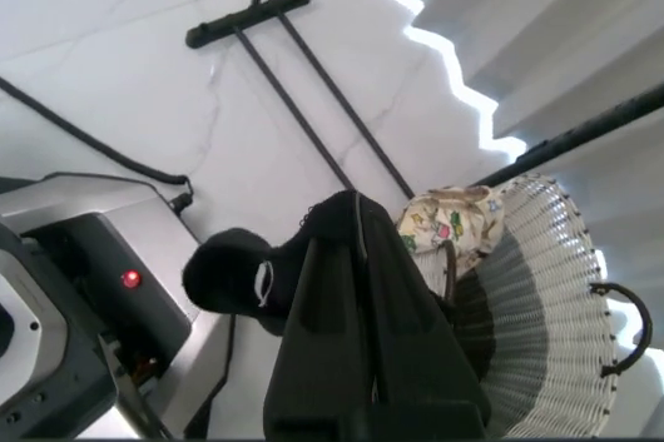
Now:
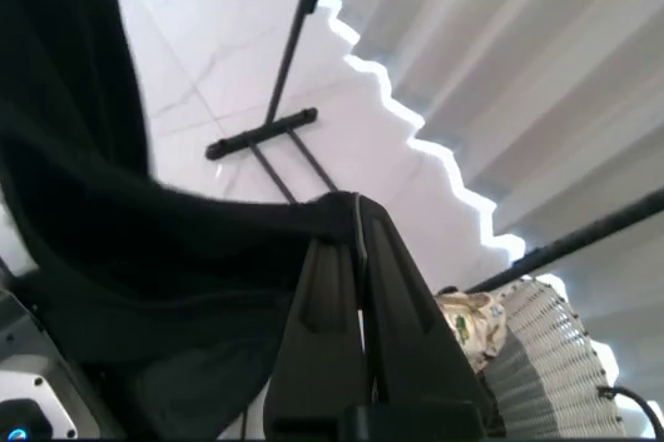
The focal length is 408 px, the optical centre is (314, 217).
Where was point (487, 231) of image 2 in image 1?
[487, 133]
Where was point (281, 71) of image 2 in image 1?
out of view
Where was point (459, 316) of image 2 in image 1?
[454, 211]
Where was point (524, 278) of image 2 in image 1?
[527, 174]
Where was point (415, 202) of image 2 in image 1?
[416, 97]
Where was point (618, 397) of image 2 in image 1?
[610, 293]
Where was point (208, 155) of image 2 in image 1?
[189, 43]
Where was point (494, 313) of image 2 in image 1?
[492, 208]
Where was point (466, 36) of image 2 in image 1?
out of view
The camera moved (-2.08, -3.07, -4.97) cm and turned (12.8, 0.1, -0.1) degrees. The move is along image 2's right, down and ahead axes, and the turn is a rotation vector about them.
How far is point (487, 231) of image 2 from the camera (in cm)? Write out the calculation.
Match in image 1: (487, 133)
Lens distortion: small
Without the rotation = (487, 133) rotated by (-12.8, -0.1, 0.1) degrees = (483, 226)
Disparity in y = 226 − 231 = -5 px, too small to triangulate
Depth ≈ 136.6 cm
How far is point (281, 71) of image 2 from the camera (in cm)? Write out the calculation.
Match in image 1: out of view, so can't triangulate
Depth ≈ 102.9 cm
